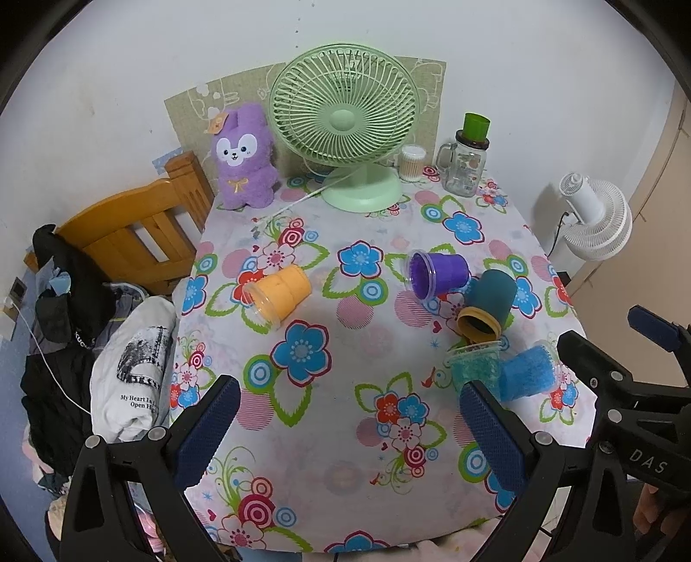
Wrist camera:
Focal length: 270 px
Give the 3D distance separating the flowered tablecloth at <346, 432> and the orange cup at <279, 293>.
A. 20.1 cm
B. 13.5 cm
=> A. 20.1 cm
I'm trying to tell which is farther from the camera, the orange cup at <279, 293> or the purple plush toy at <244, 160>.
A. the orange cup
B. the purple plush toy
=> B. the purple plush toy
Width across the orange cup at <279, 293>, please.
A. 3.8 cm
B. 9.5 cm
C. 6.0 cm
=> C. 6.0 cm
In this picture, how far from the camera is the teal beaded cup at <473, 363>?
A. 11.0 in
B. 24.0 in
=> A. 11.0 in
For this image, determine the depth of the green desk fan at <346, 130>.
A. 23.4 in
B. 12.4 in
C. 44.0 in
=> B. 12.4 in
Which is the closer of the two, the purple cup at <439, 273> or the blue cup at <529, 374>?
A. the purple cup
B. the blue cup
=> B. the blue cup
